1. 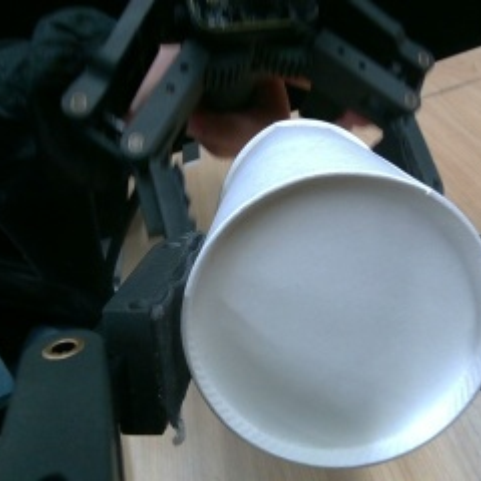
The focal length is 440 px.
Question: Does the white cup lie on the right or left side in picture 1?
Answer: right

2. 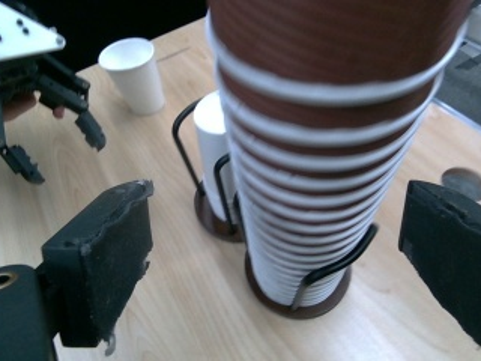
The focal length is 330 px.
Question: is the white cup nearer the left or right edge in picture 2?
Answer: left

